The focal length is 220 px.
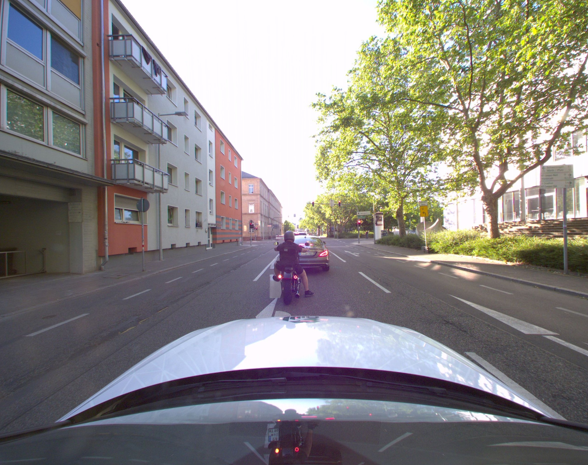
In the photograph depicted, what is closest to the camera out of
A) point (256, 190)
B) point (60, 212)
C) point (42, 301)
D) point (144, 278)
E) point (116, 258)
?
point (42, 301)

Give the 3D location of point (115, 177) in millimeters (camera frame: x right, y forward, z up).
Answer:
(-7987, 10087, 2439)

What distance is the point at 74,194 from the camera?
917cm

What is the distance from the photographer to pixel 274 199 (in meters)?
71.9

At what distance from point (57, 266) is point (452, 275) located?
50.3 ft

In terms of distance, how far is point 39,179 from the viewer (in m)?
7.57

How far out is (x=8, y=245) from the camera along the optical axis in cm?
930

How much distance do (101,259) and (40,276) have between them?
1774 millimetres

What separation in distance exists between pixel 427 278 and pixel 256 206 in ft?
144

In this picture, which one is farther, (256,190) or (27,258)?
(256,190)

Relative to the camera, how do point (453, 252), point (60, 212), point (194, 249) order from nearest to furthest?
1. point (60, 212)
2. point (453, 252)
3. point (194, 249)

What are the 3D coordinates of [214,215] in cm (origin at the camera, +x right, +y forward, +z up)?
(-785, 2206, 171)

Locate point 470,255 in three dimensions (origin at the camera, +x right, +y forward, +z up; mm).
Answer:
(9209, 11416, -1171)

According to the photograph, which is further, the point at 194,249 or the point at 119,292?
the point at 194,249

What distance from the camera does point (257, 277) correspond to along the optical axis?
7.86 metres

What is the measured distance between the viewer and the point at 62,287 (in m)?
6.95

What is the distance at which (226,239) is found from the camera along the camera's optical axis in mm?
25337

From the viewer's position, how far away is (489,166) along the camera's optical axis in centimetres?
1187

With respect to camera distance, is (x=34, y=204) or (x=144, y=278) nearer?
(x=144, y=278)

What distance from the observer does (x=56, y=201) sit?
8.74m

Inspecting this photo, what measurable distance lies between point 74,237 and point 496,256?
17.9 m

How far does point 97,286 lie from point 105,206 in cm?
398

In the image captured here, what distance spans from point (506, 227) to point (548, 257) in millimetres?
12976
